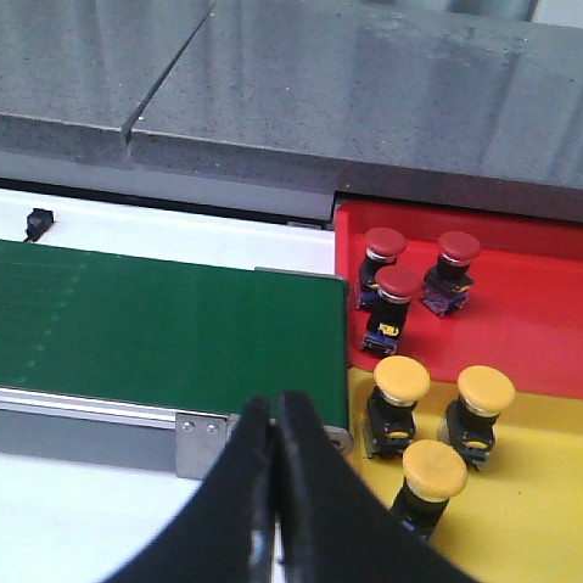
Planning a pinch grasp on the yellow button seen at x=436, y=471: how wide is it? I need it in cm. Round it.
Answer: 4 cm
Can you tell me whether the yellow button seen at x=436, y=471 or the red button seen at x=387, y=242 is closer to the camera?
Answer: the yellow button
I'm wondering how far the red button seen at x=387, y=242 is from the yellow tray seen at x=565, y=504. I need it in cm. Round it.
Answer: 24 cm
